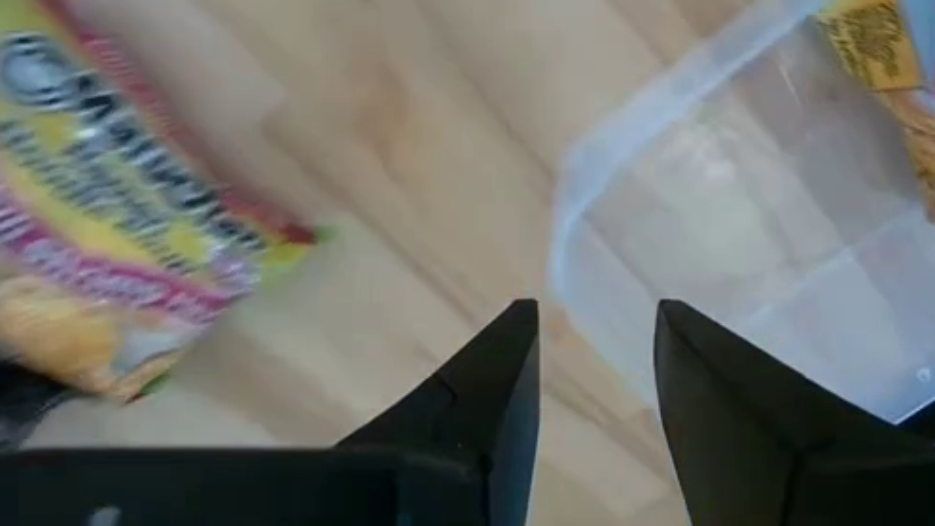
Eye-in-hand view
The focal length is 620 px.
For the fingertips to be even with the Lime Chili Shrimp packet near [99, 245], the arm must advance 9.1 centimetres.
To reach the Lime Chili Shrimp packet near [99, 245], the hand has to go left.
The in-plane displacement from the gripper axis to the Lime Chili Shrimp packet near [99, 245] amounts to 15.9 centimetres left and 2.2 centimetres down.
